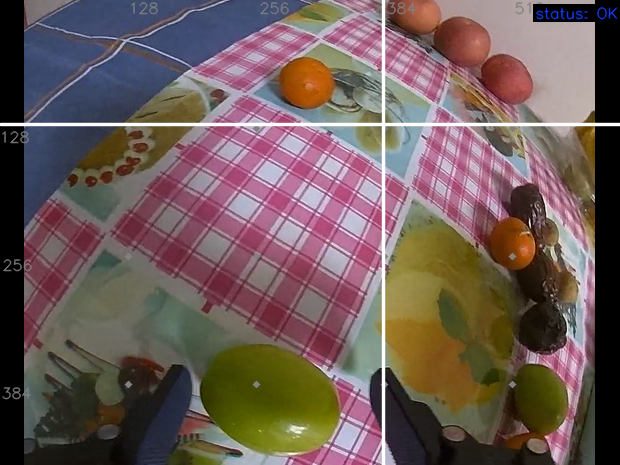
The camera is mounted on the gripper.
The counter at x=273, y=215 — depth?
155 mm
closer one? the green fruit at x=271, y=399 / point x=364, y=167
the green fruit at x=271, y=399
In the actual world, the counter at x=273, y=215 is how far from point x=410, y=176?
101 mm
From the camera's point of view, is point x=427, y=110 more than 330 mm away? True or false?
false
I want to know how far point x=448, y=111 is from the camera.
260 mm
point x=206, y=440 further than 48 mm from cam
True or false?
true
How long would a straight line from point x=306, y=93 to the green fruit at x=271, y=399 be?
170 mm
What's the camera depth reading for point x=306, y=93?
182 mm
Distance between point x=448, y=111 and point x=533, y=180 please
117 mm
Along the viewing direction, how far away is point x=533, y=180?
265 mm
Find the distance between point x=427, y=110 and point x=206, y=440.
284 mm
